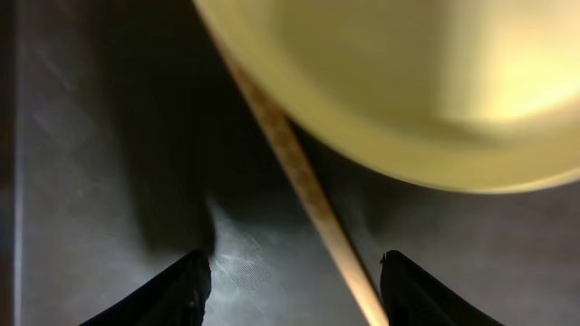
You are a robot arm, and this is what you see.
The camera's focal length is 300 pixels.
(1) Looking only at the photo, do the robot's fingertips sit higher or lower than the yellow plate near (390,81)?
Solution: lower
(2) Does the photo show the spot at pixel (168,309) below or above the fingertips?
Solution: below
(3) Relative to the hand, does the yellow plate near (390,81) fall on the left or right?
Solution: right
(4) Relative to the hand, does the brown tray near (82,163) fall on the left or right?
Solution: left
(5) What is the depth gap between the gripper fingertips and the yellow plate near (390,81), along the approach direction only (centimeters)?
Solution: 2.4 centimeters
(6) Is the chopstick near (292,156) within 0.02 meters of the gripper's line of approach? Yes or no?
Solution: no
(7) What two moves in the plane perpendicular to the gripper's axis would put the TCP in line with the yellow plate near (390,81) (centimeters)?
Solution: 3.2 centimeters right, 5.4 centimeters up
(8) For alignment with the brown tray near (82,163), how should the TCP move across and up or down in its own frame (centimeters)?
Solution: 6.2 centimeters left, 3.4 centimeters up
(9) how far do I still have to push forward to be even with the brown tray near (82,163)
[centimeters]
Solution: 0.7 centimeters
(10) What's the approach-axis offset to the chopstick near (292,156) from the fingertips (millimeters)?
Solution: 15 millimeters
